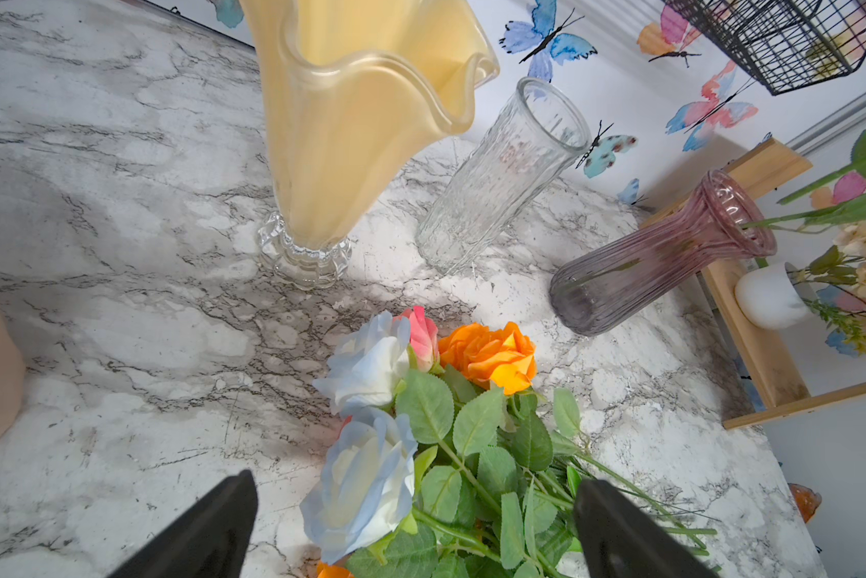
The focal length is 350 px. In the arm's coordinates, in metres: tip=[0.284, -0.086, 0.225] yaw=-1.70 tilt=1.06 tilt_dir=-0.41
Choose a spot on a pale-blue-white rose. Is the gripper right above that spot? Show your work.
Pale-blue-white rose: pixel (356, 505)
Going straight down, the gripper lands at: (322, 503)
Gap right in the picture ≈ 0.013 m
Gap up in the picture ≈ -0.001 m
Picture right, in the arm's axes = (cos(yaw), sin(yaw)) = (cos(-1.70), sin(-1.70)) = (-0.129, -0.992)
Picture up, in the arm's axes = (-sin(yaw), cos(yaw)) = (0.992, -0.129)
Move = gap right × picture right + gap up × picture up = 0.013 × (-0.129, -0.992) + (-0.001) × (0.992, -0.129) = (-0.003, -0.013) m
Goal = tip + move = (0.284, -0.086) + (-0.003, -0.013) = (0.281, -0.099) m
Distance to move = √((-0.003)² + (-0.013)²) = 0.013 m
Lined up (within 0.02 m)? 0.013 < 0.02, so yes
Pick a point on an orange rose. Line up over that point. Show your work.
Orange rose: pixel (489, 355)
Going straight down, the gripper lands at: (322, 503)
Gap right in the picture ≈ 0.128 m
Gap up in the picture ≈ 0.101 m
Picture right, in the arm's axes = (cos(yaw), sin(yaw)) = (cos(-1.70), sin(-1.70)) = (-0.129, -0.992)
Picture up, in the arm's axes = (-sin(yaw), cos(yaw)) = (0.992, -0.129)
Move = gap right × picture right + gap up × picture up = 0.128 × (-0.129, -0.992) + 0.101 × (0.992, -0.129) = (0.084, -0.140) m
Goal = tip + move = (0.284, -0.086) + (0.084, -0.140) = (0.368, -0.226) m
Distance to move = √(0.084² + (-0.140)²) = 0.163 m
Lined up to begin with (within 0.02 m)? 0.163 ≥ 0.02, so no
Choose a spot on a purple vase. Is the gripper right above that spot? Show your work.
Purple vase: pixel (606, 284)
Going straight down, the gripper lands at: (322, 503)
Gap right in the picture ≈ 0.313 m
Gap up in the picture ≈ 0.214 m
Picture right, in the arm's axes = (cos(yaw), sin(yaw)) = (cos(-1.70), sin(-1.70)) = (-0.129, -0.992)
Picture up, in the arm's axes = (-sin(yaw), cos(yaw)) = (0.992, -0.129)
Move = gap right × picture right + gap up × picture up = 0.313 × (-0.129, -0.992) + 0.214 × (0.992, -0.129) = (0.172, -0.338) m
Goal = tip + move = (0.284, -0.086) + (0.172, -0.338) = (0.456, -0.424) m
Distance to move = √(0.172² + (-0.338)²) = 0.379 m
Lined up (within 0.02 m)? 0.379 ≥ 0.02, so no
